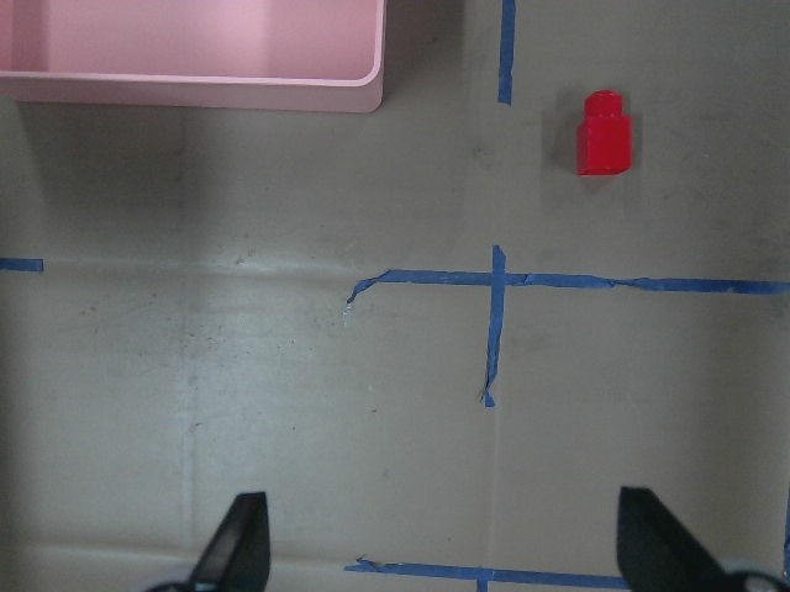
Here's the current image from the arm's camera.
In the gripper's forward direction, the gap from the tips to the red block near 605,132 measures 26.3 centimeters.
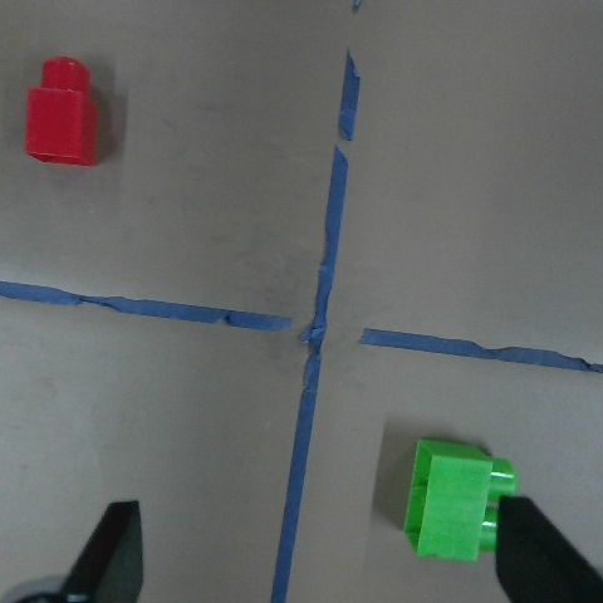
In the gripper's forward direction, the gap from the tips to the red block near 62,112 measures 18.2 centimeters.
